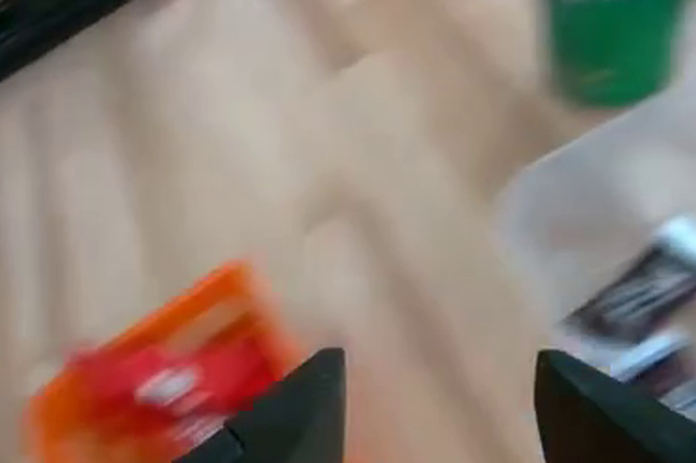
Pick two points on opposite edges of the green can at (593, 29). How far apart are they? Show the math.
Real size: about 5.4 cm
Opposite edges: (548, 29), (678, 29)
Apparent size = 678 - 548 = 130 px
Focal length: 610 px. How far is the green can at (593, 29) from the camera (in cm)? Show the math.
Distance from the camera = focal length * real size / apparent size = 610 * 5.4 / 130 = 25.3 cm
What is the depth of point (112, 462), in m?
0.26
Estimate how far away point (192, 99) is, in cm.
39.8
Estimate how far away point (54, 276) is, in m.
0.36
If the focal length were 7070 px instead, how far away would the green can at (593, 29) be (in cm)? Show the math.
Distance from the camera = focal length * real size / apparent size = 7070 * 5.4 / 130 = 293.7 cm
